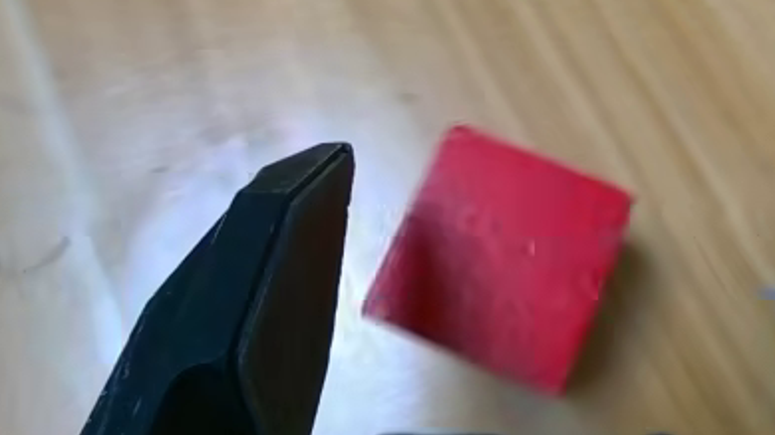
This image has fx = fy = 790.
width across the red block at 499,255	38 millimetres
